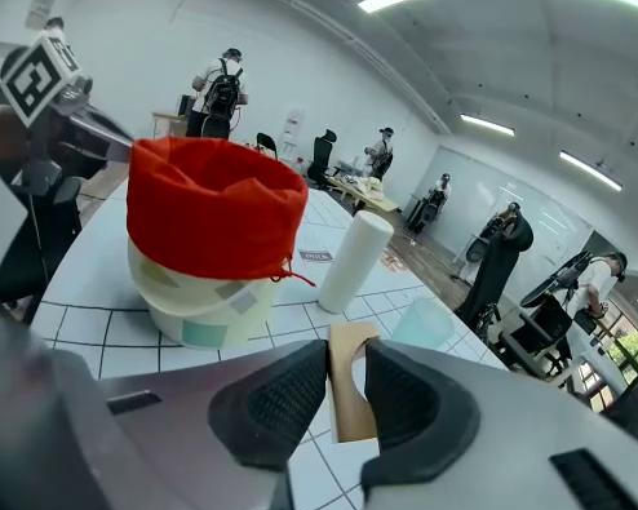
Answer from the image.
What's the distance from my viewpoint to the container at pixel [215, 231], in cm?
13 centimeters.
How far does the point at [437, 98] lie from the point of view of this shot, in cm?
325 centimeters.
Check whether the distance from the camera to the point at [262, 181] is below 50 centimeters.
Yes.
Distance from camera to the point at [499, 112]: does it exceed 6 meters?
No.
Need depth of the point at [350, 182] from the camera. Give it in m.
1.68 meters.
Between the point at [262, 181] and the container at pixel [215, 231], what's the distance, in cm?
16 centimeters.
